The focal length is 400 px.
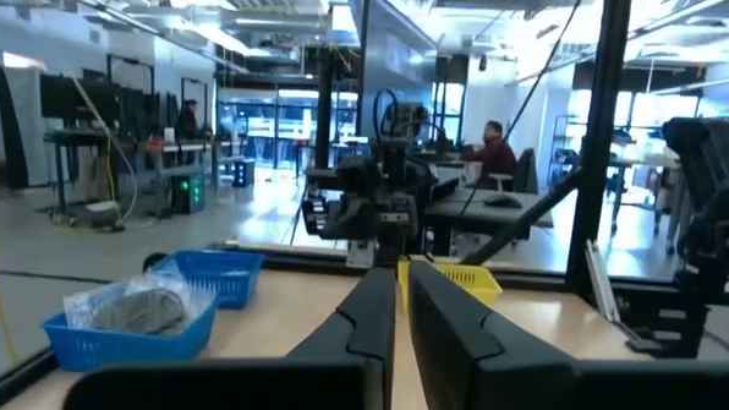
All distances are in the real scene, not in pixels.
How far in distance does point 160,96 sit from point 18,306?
2.726m

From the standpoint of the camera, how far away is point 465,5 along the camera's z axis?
3574 mm

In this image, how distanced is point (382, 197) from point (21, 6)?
5.224 meters

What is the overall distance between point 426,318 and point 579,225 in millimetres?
736

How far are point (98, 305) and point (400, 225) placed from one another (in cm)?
37.7

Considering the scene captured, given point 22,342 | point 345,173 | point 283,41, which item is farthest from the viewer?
point 283,41

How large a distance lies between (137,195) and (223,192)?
2.995 ft

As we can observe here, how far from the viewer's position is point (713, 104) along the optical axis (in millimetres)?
3975

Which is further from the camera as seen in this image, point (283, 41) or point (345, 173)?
point (283, 41)

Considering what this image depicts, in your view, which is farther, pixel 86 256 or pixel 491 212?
pixel 86 256

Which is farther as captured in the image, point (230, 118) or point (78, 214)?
point (230, 118)

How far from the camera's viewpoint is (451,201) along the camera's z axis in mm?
1228

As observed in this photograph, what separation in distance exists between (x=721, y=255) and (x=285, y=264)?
2.509 feet

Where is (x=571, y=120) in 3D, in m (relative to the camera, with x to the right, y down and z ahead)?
(2.026, -0.825, 3.872)

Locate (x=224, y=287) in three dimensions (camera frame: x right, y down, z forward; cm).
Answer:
(-20.7, 12.1, 58.2)

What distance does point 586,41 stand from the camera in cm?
383.0

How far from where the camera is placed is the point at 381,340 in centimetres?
6.4

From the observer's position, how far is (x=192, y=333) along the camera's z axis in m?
0.446

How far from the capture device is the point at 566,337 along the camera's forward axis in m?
0.563

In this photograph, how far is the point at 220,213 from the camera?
3920 mm

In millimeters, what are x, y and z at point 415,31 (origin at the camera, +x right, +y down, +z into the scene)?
(182, -623, 1420)

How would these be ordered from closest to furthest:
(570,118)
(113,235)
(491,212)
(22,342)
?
1. (491,212)
2. (22,342)
3. (113,235)
4. (570,118)

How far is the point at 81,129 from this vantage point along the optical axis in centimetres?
363.8
